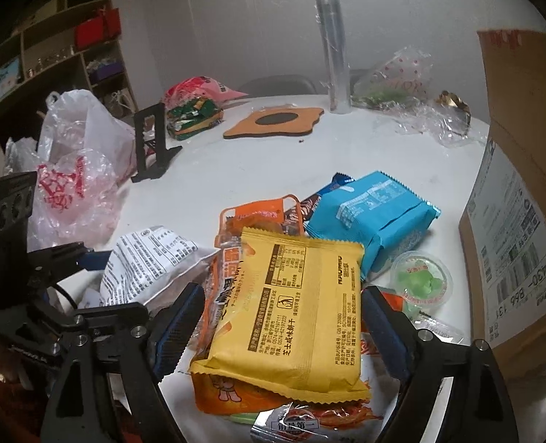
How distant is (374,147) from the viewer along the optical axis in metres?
0.31

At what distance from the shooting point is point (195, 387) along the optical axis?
10.3 cm

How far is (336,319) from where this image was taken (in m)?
0.10

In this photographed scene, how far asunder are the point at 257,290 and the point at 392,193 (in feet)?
0.41

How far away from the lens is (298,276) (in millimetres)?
114

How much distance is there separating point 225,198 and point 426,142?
0.35m

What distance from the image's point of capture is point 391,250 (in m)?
0.13

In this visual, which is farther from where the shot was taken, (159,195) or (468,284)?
(159,195)

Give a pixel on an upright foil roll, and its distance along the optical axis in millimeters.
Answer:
(335, 52), 372 millimeters

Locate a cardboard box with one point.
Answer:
(517, 197)

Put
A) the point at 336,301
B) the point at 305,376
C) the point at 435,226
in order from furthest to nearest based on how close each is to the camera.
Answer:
the point at 435,226 > the point at 336,301 > the point at 305,376

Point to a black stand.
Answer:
[152, 143]

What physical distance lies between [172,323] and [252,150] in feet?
1.08

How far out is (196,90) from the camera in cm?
61.3

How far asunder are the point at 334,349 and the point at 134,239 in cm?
16.1

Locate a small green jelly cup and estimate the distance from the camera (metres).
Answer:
(420, 277), 0.121 metres

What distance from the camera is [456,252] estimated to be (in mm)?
150

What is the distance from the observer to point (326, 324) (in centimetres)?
9.5

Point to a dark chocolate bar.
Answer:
(316, 201)

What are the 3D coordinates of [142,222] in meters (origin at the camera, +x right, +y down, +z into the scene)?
(-0.175, 0.001, 0.266)

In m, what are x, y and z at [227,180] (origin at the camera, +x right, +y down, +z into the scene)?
(-0.062, -0.057, 0.301)

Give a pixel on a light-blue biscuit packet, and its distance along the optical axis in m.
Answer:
[371,219], 0.142 m
